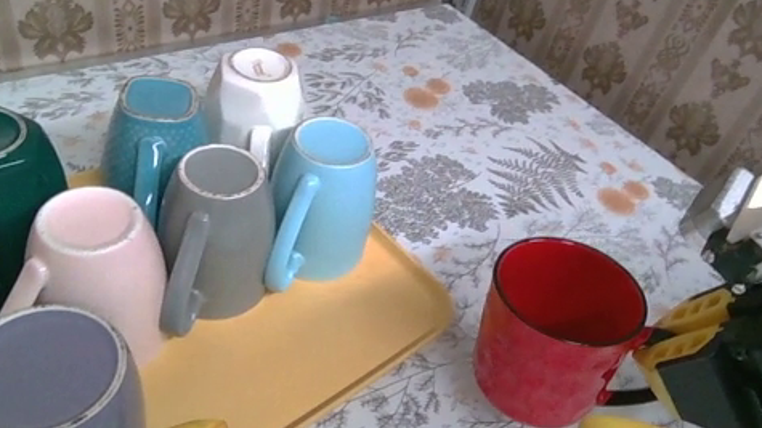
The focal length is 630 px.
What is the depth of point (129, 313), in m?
0.359
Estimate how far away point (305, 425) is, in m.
0.379
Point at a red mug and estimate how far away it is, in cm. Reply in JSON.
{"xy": [565, 313], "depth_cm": 41.3}
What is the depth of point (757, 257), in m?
0.256
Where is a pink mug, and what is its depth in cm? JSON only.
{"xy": [93, 257], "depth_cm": 32.4}
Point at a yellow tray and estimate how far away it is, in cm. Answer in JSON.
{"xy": [268, 369], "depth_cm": 41.2}
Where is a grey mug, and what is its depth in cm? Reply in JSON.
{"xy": [218, 204], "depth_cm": 37.2}
